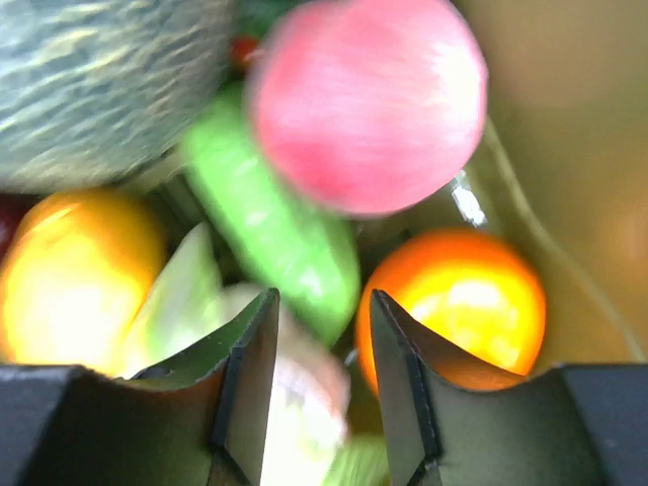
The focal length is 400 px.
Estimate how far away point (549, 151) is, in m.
0.128
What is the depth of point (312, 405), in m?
0.155
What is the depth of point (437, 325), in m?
0.156
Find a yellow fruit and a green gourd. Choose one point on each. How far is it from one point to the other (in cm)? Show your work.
Yellow fruit: at (86, 257), depth: about 15.9 cm
Green gourd: at (291, 245), depth: about 16.1 cm
Offset in the image plane: about 8.3 cm
Depth offset = 16.1 - 15.9 = 0.2 cm
Straight-line distance = sqrt(offset in the image plane^2 + depth offset^2) = sqrt(8.3^2 + 0.2^2) = 8.3 cm
